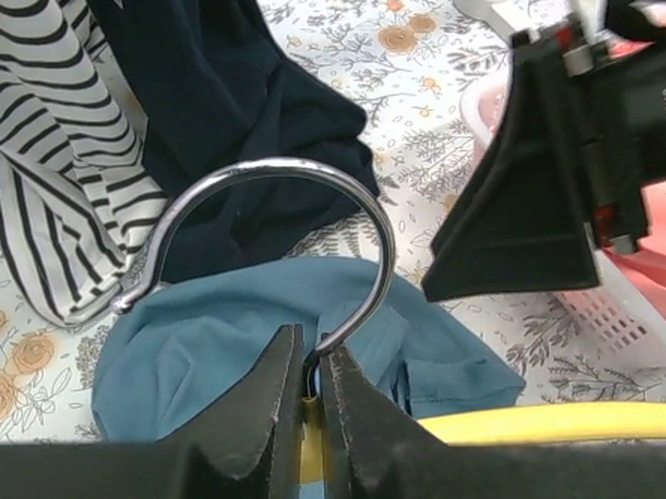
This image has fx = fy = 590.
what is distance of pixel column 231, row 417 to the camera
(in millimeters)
89 millimeters

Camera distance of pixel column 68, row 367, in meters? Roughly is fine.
0.40 meters

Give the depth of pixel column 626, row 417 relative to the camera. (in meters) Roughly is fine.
0.17 meters

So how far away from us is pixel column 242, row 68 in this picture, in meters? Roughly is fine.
0.44 meters

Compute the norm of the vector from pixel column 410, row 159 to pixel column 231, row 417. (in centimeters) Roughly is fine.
47 centimeters

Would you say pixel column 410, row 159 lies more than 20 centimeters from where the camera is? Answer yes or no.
yes

